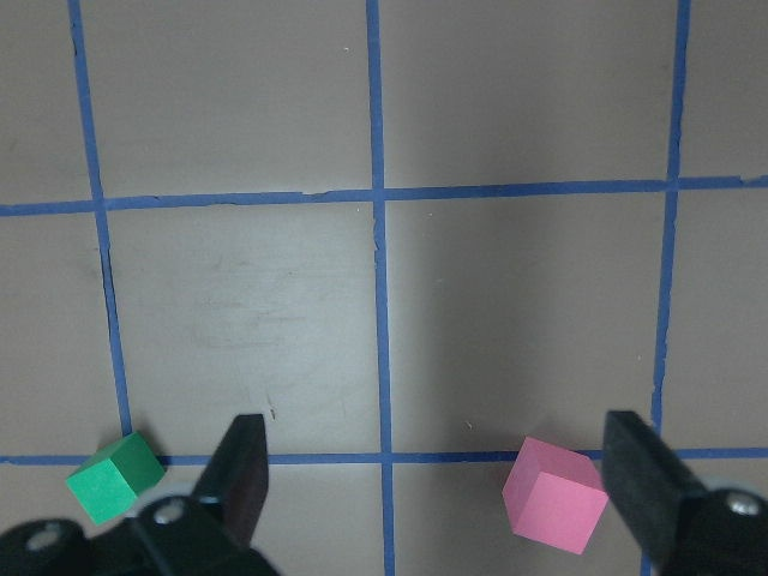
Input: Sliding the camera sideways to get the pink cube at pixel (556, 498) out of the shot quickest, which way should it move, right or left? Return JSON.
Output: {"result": "left"}
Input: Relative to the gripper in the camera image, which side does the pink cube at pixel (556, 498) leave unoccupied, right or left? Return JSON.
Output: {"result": "left"}
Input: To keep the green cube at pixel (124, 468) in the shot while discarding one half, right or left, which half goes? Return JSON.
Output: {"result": "right"}
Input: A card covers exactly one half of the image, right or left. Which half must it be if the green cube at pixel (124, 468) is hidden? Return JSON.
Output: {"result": "left"}
